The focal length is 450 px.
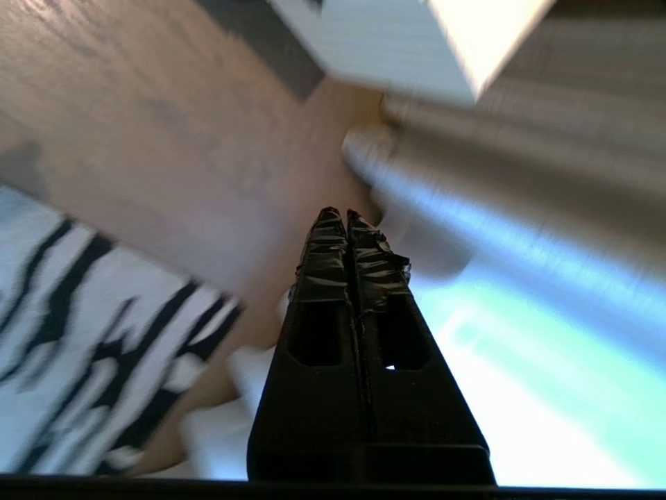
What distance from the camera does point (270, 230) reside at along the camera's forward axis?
91.5 cm

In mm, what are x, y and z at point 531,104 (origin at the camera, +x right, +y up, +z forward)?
(313, 231, 728)

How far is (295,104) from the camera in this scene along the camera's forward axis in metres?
0.845

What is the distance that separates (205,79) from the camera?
0.731 meters

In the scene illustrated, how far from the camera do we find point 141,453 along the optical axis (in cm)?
90.2

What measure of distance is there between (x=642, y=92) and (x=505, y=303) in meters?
0.354

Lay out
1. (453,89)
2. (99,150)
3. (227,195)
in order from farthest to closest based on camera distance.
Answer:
(227,195) > (99,150) > (453,89)

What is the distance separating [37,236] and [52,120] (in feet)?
0.588

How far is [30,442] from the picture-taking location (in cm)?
75.5

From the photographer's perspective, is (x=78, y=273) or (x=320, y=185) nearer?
(x=78, y=273)

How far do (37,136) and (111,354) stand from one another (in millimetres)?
399

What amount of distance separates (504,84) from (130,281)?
0.729 meters

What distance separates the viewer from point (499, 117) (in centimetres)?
75.0

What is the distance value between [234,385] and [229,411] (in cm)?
6.1

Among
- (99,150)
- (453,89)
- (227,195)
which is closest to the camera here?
(453,89)

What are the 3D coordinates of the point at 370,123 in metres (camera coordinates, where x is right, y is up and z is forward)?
(0.078, 0.271, 0.968)

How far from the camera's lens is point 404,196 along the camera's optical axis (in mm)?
837

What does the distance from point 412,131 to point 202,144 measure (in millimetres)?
419

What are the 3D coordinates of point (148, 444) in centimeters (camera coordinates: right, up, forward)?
(-38.8, -40.9, 90.6)

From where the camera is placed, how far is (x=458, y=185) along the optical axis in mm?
759

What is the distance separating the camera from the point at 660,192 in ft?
1.963

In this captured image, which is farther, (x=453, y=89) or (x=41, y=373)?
(x=41, y=373)
